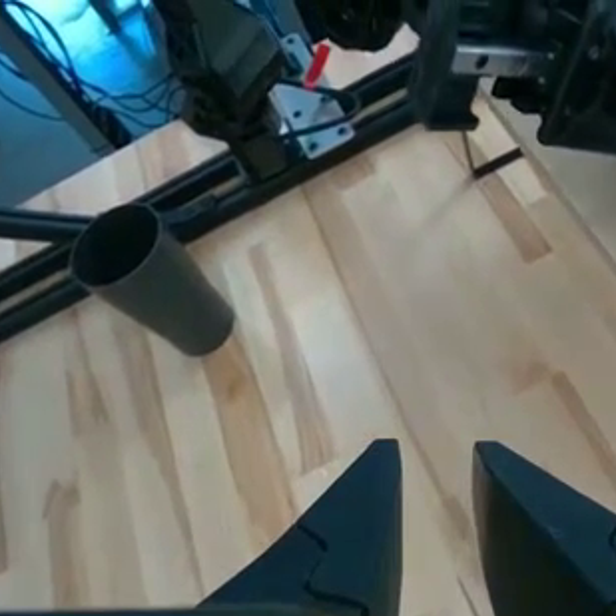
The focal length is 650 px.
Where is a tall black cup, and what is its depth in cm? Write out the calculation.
Position in the image: (124, 242)
Endpoints: (92, 225), (222, 340)
Size in the image = √((222 - 92)² + (340 - 225)²) = 174 px
Physical size ≈ 13.8 cm
Distance from the camera = focal length · physical size / size in the image = 650 · 13.8 / 174 = 51.6 cm
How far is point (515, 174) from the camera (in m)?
0.57
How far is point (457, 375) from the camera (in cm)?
50.0
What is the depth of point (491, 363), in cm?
49.6
